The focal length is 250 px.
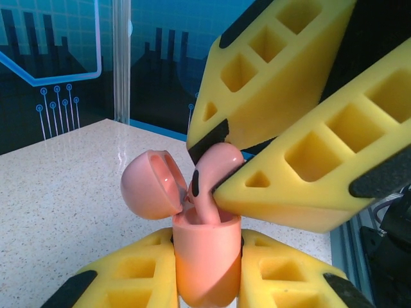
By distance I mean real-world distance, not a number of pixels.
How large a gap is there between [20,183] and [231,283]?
54.3 cm

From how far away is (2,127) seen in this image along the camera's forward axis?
1.786ft

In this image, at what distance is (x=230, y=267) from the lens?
69 mm

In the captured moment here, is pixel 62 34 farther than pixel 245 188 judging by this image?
Yes

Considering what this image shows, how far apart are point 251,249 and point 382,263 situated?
1.398ft

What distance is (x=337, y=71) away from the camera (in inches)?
3.52

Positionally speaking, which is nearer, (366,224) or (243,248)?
(243,248)

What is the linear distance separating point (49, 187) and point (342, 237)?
574mm

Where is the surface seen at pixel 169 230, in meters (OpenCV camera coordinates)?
(-0.012, 0.026, 0.086)

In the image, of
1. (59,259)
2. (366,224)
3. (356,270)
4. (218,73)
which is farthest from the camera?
(366,224)

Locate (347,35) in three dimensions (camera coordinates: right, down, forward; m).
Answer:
(0.043, -0.036, 0.074)

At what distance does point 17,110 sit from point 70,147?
13.7 cm

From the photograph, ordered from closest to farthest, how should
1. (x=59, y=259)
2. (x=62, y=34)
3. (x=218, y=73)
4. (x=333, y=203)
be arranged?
(x=333, y=203) → (x=218, y=73) → (x=59, y=259) → (x=62, y=34)

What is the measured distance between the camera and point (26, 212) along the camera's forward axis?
41.2 cm

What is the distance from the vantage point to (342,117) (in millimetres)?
60

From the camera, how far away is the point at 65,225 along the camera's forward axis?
0.396 metres

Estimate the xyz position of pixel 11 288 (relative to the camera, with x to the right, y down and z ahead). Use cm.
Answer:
(-23.4, 16.2, 29.9)

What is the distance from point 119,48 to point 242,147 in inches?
31.52

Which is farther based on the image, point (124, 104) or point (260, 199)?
point (124, 104)

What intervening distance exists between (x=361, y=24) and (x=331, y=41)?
0.039 feet

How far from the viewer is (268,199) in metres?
0.062

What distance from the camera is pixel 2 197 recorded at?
1.423ft

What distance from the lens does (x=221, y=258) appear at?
67 mm
